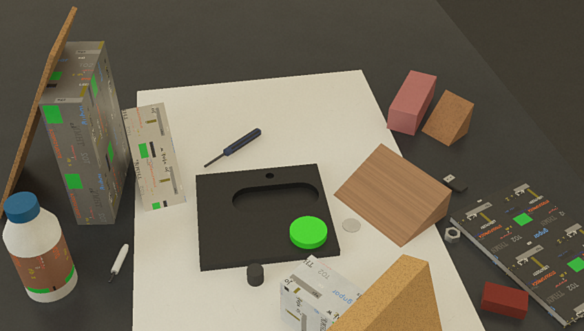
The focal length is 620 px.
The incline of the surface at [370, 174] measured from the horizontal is 27°.
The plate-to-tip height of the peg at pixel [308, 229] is 0.8 cm.
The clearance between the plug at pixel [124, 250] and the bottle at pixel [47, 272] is 3.5 cm.
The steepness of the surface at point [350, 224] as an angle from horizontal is 0°.
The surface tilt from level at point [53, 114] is 90°.
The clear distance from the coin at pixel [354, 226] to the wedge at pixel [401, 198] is 0.8 cm.
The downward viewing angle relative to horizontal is 41°.
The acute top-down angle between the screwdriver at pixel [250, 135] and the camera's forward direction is 42°.
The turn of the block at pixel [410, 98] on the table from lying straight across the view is 65°.
